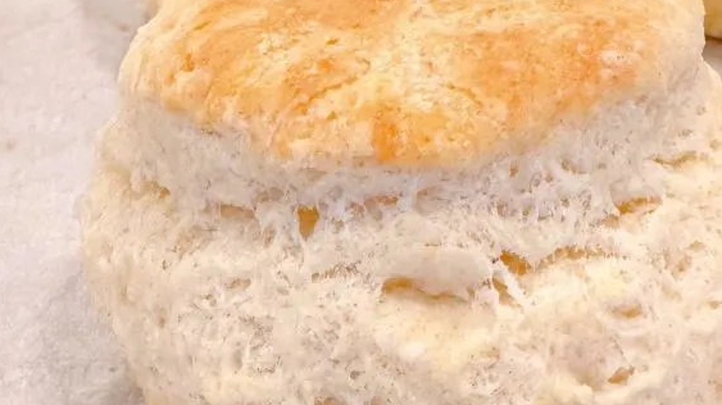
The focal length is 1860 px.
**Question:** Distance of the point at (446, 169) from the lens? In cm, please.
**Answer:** The camera sees the point at (446, 169) at a depth of 17.4 centimetres.

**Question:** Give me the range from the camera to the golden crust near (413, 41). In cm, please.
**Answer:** In camera coordinates, the golden crust near (413, 41) has a depth of 18.3 centimetres.

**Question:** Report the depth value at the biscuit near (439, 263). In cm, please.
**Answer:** The biscuit near (439, 263) has a depth from the camera of 17.6 centimetres.

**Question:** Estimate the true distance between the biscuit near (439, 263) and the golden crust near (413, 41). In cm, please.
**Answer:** In the real scene, the biscuit near (439, 263) and the golden crust near (413, 41) are separated by 2.3 centimetres, point to point.

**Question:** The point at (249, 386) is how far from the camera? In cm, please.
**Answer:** The distance between the camera and the point at (249, 386) comes out to 17.9 centimetres.

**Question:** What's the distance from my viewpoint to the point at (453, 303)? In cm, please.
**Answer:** Along the camera's viewing axis, the point at (453, 303) is 17.9 centimetres out.

